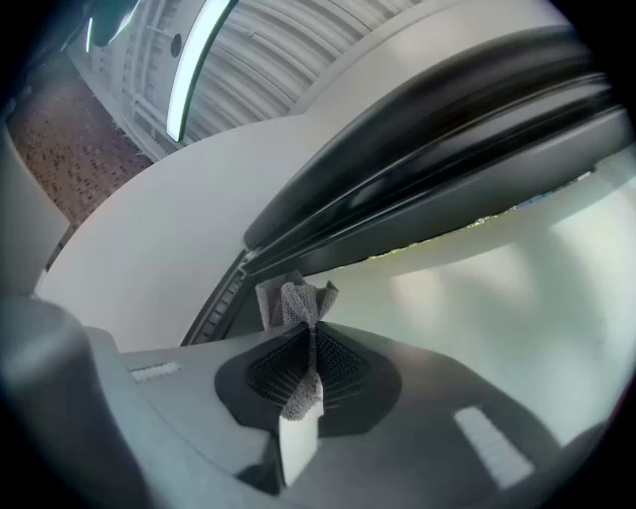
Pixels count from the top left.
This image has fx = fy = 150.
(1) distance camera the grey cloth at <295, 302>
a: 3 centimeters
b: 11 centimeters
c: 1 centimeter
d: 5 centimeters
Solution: b: 11 centimeters
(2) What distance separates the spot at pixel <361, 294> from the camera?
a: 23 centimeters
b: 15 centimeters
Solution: b: 15 centimeters
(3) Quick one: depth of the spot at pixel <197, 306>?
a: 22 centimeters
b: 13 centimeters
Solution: a: 22 centimeters
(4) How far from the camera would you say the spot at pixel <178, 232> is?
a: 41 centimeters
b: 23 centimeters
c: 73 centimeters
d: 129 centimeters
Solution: b: 23 centimeters
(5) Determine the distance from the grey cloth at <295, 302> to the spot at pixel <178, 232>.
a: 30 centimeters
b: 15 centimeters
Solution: a: 30 centimeters
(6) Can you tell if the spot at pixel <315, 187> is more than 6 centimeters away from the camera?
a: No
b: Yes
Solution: b: Yes
